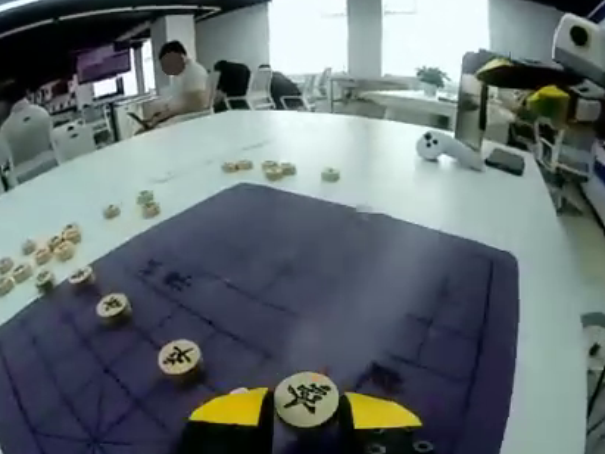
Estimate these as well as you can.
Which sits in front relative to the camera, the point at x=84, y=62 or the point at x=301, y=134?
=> the point at x=301, y=134
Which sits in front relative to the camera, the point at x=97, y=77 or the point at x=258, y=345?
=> the point at x=258, y=345
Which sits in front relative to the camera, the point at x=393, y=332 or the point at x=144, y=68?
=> the point at x=393, y=332
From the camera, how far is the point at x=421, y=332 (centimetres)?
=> 19 cm
